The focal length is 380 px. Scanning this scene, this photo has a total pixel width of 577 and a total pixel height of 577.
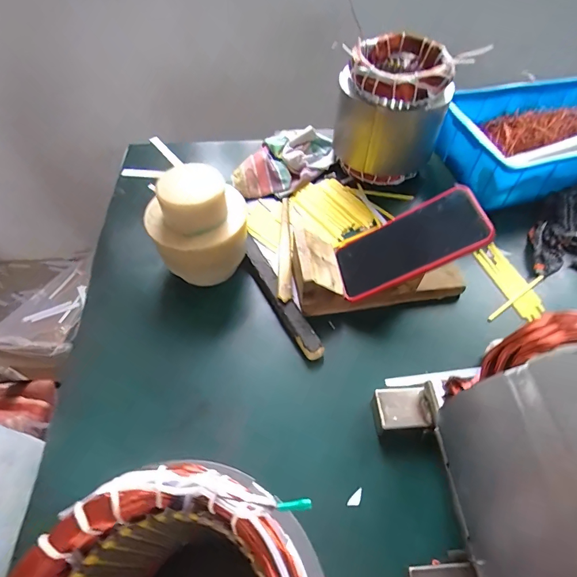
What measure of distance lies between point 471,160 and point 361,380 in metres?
0.398

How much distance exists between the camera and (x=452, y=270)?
0.470 meters

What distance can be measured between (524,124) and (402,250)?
395 millimetres

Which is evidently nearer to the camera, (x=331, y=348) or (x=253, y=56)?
(x=331, y=348)

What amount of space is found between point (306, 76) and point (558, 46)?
518 mm

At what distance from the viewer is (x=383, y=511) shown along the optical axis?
33.3cm

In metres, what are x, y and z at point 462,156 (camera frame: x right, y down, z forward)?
(0.273, -0.206, 0.595)

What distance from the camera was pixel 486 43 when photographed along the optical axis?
48.3 centimetres

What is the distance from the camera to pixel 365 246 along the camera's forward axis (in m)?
0.462

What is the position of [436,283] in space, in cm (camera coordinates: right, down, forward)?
(18.1, -0.6, 46.6)

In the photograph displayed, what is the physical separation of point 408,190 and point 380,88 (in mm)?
174

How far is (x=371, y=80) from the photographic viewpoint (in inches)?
18.71

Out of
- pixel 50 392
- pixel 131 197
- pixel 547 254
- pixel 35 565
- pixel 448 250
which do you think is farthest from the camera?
pixel 50 392

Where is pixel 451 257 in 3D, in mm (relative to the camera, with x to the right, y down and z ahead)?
(171, -32, 400)

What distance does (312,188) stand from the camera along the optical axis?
581 mm

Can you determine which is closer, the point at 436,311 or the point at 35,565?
the point at 35,565

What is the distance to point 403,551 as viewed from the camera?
12.31 inches

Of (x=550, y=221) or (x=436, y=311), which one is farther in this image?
(x=550, y=221)

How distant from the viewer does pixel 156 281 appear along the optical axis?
49.0 centimetres

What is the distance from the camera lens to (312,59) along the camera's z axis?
33.41 inches

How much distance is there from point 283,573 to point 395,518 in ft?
0.681

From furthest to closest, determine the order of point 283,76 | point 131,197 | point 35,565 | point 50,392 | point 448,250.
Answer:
point 283,76 → point 50,392 → point 131,197 → point 448,250 → point 35,565

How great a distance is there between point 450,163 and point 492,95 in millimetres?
171
